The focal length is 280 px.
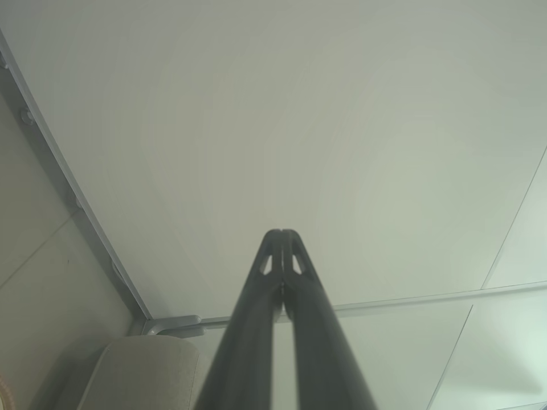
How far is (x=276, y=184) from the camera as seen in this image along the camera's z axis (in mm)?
678

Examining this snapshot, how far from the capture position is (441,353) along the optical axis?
1.097 m

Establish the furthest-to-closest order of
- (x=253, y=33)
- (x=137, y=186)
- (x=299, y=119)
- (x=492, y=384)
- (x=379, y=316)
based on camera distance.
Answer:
(x=492, y=384) > (x=379, y=316) > (x=137, y=186) > (x=299, y=119) > (x=253, y=33)

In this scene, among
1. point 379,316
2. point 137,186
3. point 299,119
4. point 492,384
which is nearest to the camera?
point 299,119

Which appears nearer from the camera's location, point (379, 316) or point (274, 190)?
point (274, 190)

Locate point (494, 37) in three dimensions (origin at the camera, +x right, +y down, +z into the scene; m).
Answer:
(0.419, -0.318, 0.489)

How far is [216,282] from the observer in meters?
0.880

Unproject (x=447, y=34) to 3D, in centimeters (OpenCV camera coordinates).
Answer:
(32.3, -31.9, 49.0)

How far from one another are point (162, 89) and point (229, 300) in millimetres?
664

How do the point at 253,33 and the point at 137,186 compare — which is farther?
the point at 137,186

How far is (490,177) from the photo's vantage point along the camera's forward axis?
654 mm

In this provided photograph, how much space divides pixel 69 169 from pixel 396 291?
0.974 meters

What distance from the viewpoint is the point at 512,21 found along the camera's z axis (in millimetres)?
471

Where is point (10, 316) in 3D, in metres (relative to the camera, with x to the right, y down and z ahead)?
(-0.505, 0.214, 0.535)

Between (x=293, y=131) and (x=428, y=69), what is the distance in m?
0.292

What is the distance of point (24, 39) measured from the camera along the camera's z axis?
49.7 cm

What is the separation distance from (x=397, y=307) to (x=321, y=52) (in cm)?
82.2

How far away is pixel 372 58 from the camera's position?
51.7 cm

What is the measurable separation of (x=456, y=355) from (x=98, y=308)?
4.230 ft

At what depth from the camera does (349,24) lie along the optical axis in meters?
0.484

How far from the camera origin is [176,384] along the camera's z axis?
0.570 metres

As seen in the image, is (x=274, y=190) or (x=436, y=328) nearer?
(x=274, y=190)

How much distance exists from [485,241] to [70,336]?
3.672ft
